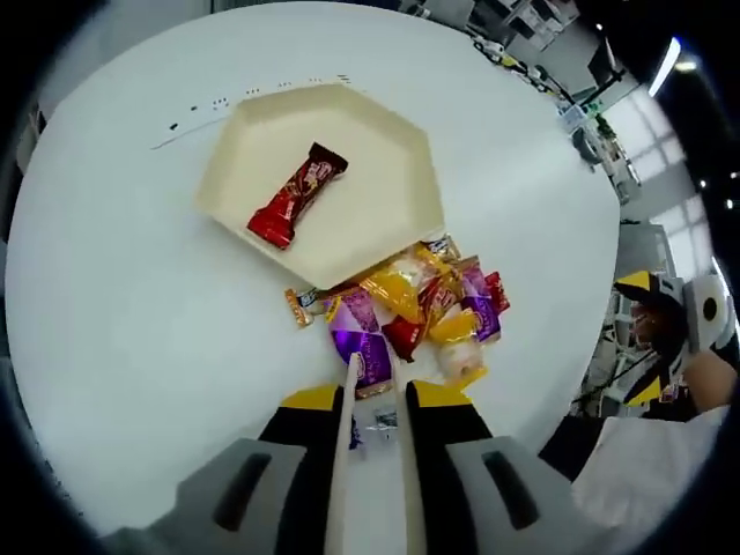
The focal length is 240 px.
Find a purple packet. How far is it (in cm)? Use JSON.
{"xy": [350, 317], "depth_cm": 16.4}
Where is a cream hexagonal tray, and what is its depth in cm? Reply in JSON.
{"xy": [382, 207], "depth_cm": 21.1}
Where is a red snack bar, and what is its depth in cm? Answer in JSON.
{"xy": [273, 222], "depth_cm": 16.5}
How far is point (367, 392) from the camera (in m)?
0.164
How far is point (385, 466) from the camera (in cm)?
16.0
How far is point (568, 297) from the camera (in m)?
0.303
